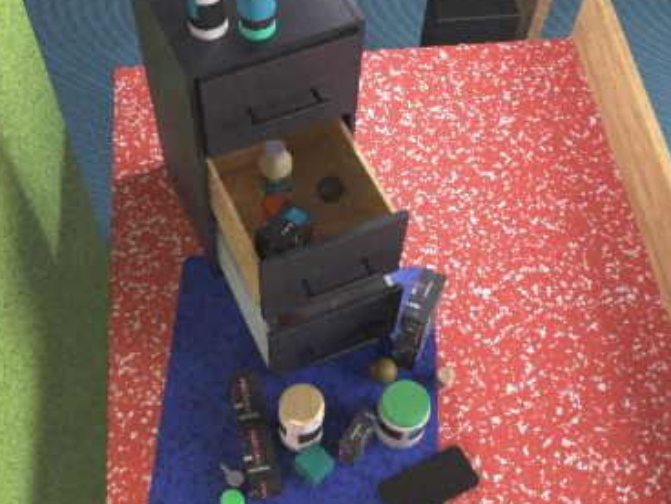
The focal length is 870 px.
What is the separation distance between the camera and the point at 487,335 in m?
1.465

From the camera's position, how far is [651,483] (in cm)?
134.0

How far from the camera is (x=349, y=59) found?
1.176 meters

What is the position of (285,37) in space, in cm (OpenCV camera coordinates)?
(-6.6, -27.4, 112.2)

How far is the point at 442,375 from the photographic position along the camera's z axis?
138.9cm

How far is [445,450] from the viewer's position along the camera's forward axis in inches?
52.85

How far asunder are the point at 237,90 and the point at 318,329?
0.386m

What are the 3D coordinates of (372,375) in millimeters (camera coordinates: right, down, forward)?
(58, 197, 1383)

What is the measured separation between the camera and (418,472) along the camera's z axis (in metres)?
1.321

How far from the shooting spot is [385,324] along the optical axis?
1402 millimetres

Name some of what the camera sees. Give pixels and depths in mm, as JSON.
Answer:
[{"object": "box", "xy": [358, 435], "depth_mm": 1272}, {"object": "phone", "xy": [427, 484], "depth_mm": 1311}]

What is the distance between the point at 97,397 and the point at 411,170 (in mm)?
931

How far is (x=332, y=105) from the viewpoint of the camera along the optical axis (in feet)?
4.063
